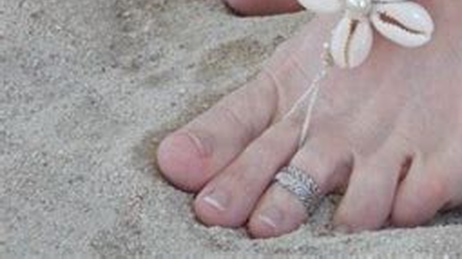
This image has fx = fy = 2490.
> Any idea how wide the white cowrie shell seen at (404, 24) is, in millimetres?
15 millimeters
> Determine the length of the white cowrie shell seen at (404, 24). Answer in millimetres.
22 millimeters
